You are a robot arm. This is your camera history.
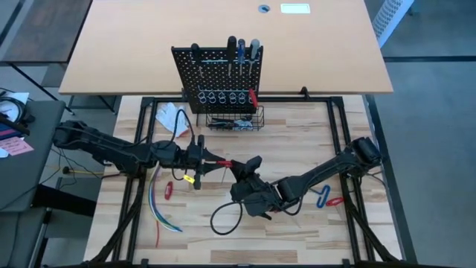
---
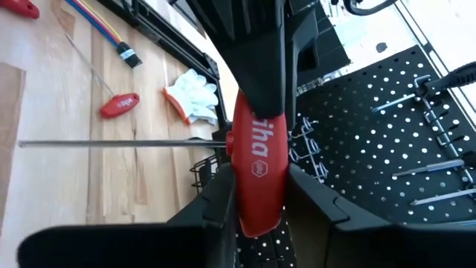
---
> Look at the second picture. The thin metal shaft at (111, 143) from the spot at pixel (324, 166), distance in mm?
325
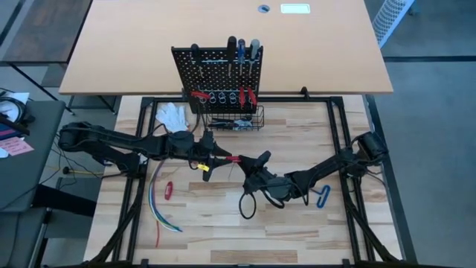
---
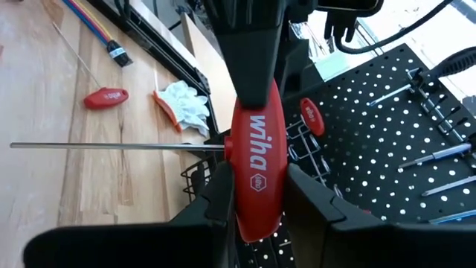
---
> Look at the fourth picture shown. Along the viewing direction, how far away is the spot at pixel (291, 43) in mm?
145
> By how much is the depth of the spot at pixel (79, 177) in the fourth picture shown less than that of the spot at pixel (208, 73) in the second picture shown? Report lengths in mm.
390
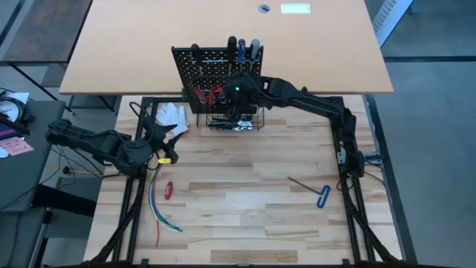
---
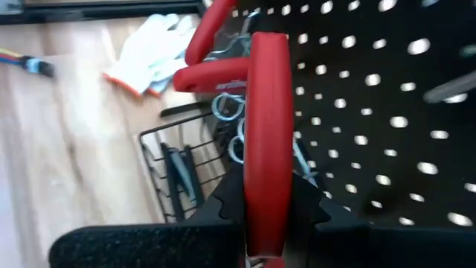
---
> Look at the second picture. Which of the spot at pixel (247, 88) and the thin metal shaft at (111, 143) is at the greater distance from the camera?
thin metal shaft at (111, 143)
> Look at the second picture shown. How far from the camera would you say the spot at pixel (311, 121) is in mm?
431
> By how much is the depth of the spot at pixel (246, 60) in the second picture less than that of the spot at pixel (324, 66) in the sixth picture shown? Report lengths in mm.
55
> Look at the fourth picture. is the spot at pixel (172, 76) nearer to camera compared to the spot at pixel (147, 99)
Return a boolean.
False
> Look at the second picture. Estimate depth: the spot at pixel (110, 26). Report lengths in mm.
393
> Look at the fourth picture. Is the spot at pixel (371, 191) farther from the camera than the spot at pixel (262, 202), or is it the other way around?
spot at pixel (371, 191)
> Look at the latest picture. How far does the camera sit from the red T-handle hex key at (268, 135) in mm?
77
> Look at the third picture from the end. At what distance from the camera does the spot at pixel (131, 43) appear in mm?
455
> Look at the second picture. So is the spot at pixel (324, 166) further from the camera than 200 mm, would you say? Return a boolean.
True
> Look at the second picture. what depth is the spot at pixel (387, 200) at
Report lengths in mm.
350
